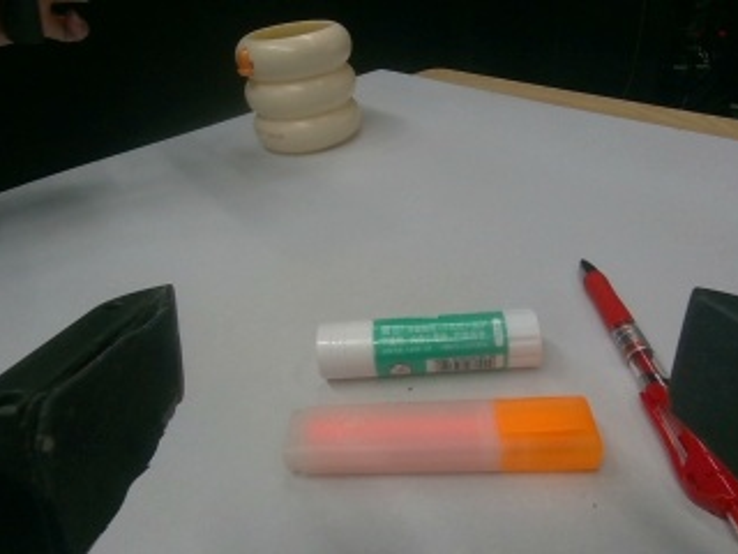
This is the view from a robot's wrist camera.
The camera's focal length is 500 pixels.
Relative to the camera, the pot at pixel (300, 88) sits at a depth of 16.9 inches.
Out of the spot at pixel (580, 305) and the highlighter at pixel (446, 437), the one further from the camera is the spot at pixel (580, 305).
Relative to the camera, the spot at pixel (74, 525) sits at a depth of 2.4 inches.
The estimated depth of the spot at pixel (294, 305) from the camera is 11.1 inches.
